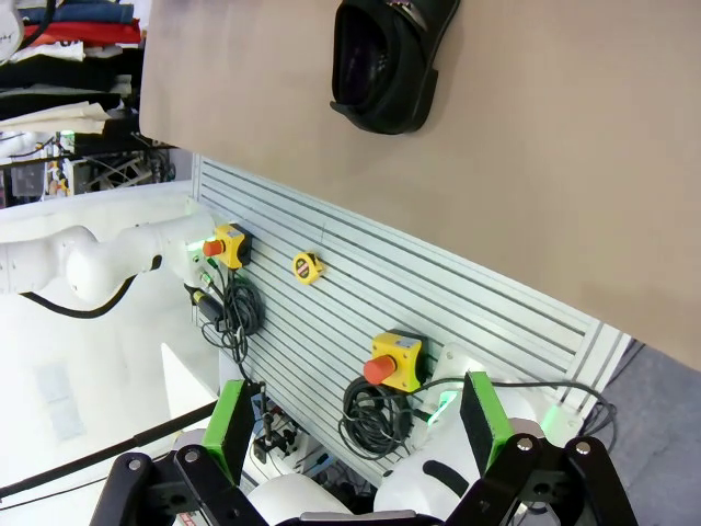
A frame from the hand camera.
Which sits in front relative to the camera, the spot at 566,128 or the spot at 139,372? Answer: spot at 566,128
I'm trying to figure out how much farther back the spot at 172,232 is than the spot at 593,155. Any idea? I need it in centimetres. Digits only. Answer: 59.7
Tell me which of the spot at 91,208 and the spot at 268,100 is more distant from the lens. Answer: spot at 91,208
